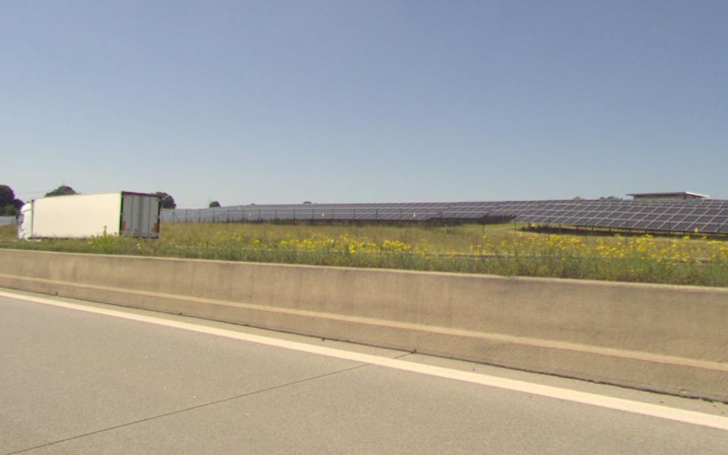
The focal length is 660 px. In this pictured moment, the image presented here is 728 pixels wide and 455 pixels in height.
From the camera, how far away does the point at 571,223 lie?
56905mm

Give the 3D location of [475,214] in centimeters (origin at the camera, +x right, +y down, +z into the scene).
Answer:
(1189, -141, 6951)

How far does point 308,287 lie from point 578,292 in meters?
3.81

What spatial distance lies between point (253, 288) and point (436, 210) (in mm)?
56318

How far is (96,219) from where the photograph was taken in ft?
141

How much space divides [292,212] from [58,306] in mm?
67800

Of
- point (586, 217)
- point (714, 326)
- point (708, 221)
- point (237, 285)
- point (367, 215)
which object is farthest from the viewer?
point (367, 215)

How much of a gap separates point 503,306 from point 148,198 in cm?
3615

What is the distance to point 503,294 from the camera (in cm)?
676

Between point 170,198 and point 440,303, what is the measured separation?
3590 centimetres

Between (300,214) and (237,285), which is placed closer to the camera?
(237,285)

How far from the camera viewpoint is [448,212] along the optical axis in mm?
64187

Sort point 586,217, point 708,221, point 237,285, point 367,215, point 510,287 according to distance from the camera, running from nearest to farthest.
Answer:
1. point 510,287
2. point 237,285
3. point 708,221
4. point 586,217
5. point 367,215

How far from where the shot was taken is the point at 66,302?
44.3 ft

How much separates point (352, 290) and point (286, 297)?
1259 mm

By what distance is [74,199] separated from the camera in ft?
148

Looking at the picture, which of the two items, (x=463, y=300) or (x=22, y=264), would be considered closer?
(x=463, y=300)

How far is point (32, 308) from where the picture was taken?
12.3m

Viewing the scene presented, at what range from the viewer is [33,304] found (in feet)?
42.3

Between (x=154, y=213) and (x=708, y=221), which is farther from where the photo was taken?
(x=708, y=221)

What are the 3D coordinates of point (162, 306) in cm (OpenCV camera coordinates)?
(-335, 127, 1115)

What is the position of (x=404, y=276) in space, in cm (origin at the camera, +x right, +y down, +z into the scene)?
(48, 56, 770)

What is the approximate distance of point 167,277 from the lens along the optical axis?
36.9 ft
